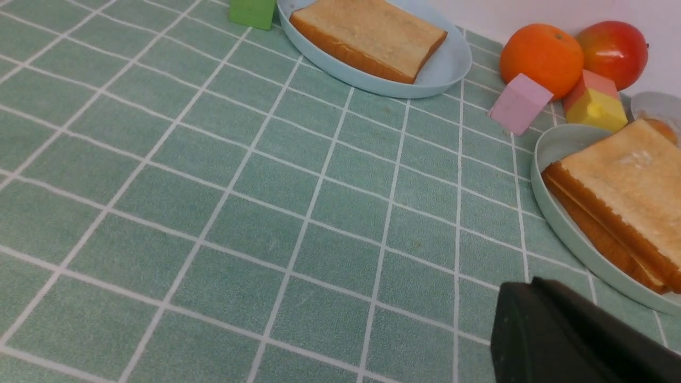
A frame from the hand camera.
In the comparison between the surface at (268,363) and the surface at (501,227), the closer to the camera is the surface at (268,363).
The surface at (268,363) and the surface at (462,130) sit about 25.6 cm from each other.
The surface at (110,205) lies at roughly 23.9 cm from the camera.
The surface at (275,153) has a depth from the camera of 30.2 cm.
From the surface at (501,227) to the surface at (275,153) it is 15.7 cm.
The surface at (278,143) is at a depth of 30.9 cm.
